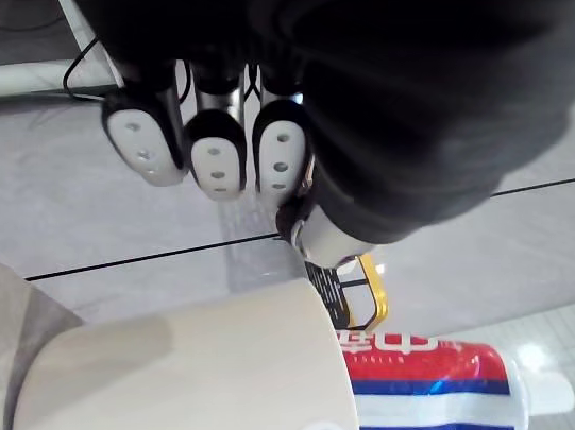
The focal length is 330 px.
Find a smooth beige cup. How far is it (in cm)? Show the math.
Location: (243, 373)
Edges: (33, 364), (343, 364)
Size in pixels = 343 − 33 = 310 px
Physical size ≈ 11.4 cm
Distance from the camera = focal length × physical size / size in pixels = 330 × 11.4 / 310 = 12.1 cm
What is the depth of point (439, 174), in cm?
7.3
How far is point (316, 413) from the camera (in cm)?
11.0
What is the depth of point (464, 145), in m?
0.066
